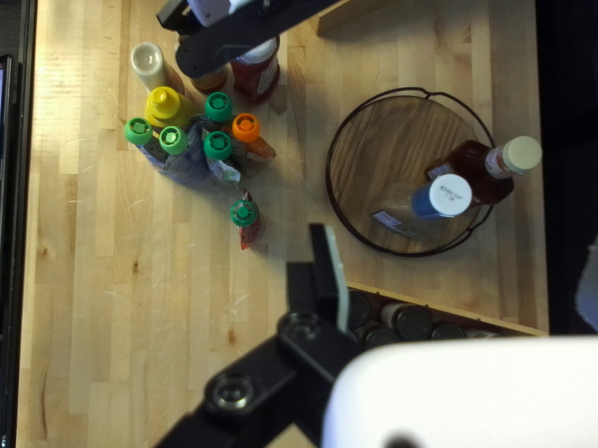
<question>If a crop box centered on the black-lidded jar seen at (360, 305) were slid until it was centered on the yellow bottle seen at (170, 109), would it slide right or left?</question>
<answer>Left.</answer>
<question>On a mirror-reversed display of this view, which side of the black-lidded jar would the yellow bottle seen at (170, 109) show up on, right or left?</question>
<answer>Right.</answer>
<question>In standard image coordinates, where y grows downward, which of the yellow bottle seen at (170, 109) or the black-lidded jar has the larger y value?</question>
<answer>The black-lidded jar.</answer>
